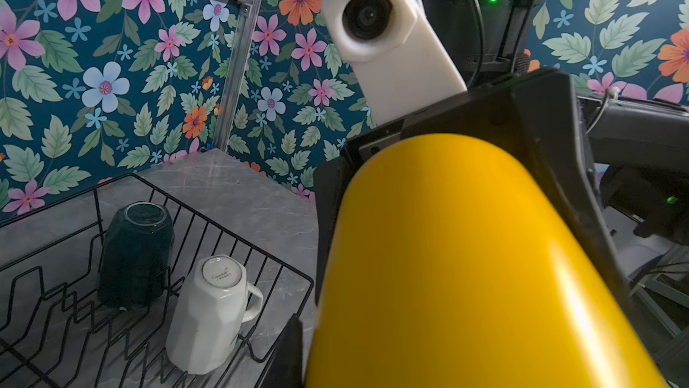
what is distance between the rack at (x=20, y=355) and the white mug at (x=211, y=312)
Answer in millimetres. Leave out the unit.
216
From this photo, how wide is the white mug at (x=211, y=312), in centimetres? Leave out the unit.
8.0
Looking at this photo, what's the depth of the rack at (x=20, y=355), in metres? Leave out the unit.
0.328
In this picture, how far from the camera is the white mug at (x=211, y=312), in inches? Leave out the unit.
12.9
